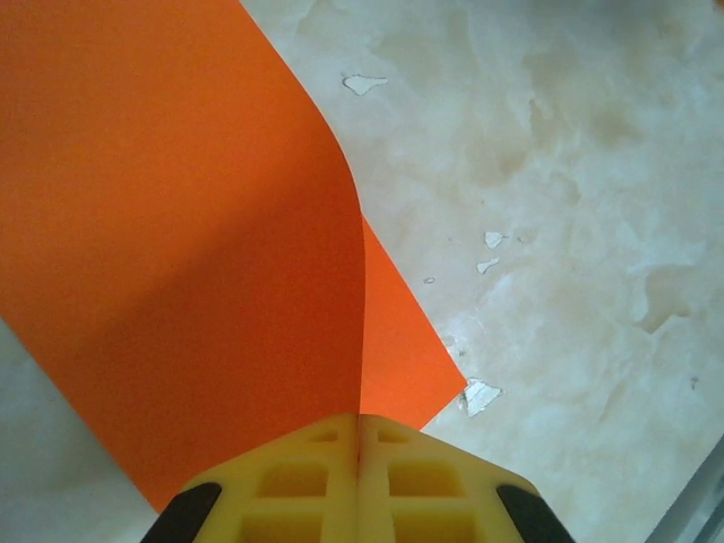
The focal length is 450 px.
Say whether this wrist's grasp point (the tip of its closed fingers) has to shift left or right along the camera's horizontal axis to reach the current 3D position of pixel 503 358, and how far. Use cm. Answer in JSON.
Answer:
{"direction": "right", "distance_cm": 5.4}

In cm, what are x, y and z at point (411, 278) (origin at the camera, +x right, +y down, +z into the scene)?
(1.9, 0.1, 15.2)

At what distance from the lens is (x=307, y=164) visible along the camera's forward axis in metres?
0.138

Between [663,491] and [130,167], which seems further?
[663,491]

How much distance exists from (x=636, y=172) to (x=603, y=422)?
110 mm

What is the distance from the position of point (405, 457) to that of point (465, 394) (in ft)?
0.298

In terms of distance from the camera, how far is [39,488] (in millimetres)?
109

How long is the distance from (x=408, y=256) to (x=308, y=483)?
0.304 feet

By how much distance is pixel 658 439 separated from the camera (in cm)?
19.1

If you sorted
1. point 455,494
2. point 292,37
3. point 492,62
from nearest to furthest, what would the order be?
1. point 455,494
2. point 292,37
3. point 492,62

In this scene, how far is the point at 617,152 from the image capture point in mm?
194

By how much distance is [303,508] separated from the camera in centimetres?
5.9

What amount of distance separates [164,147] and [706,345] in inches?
9.63

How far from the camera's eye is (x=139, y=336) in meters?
0.118

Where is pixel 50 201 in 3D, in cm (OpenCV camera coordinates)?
(-7.8, -1.9, 11.3)

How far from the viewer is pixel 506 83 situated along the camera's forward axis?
0.568 feet

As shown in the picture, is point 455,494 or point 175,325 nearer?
point 455,494

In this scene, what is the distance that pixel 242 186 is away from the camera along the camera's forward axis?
0.427 feet

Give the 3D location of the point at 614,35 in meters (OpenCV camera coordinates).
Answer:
(0.117, -0.108, 0.198)

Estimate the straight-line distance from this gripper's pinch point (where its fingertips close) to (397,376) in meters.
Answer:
0.054

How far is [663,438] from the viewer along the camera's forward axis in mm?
192

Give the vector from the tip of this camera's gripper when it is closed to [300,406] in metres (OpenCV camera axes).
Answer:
(-0.017, 0.005, 0.039)

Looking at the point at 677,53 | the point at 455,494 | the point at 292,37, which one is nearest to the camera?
the point at 455,494

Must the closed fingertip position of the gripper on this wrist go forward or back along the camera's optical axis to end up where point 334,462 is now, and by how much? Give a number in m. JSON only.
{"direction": "back", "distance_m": 0.023}

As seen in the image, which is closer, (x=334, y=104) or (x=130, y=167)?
(x=130, y=167)

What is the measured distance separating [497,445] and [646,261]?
10.9cm
